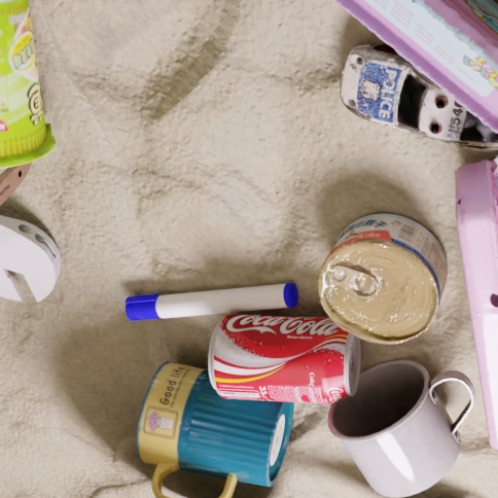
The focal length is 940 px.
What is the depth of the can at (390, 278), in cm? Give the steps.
Edges: (382, 212), (382, 344)
Real size ≈ 9.2 cm
Size in the image = 344 - 212 = 132 px
Distance from the camera = focal length · real size / size in the image = 940 · 9.2 / 132 = 65.5 cm
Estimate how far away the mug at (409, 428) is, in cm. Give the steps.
Edges: (327, 414), (469, 414)
Real size ≈ 10.6 cm
Size in the image = 469 - 327 = 142 px
Distance from the camera = focal length · real size / size in the image = 940 · 10.6 / 142 = 70.2 cm
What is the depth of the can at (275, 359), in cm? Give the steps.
Edges: (208, 354), (360, 362)
Real size ≈ 11.4 cm
Size in the image = √((360 - 208)² + (362 - 354)²) = 152 px
Distance from the camera = focal length · real size / size in the image = 940 · 11.4 / 152 = 70.5 cm
